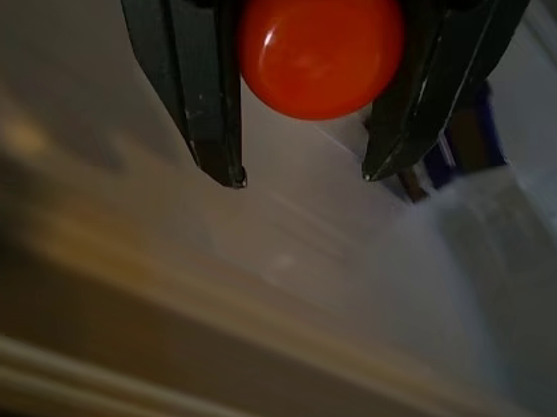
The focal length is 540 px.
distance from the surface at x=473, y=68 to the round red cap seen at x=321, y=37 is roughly two centimetres
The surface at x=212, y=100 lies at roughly eight centimetres from the camera.
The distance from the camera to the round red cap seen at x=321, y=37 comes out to eight centimetres.
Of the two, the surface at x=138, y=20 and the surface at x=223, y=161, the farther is the surface at x=223, y=161.
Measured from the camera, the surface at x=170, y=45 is seven centimetres away.
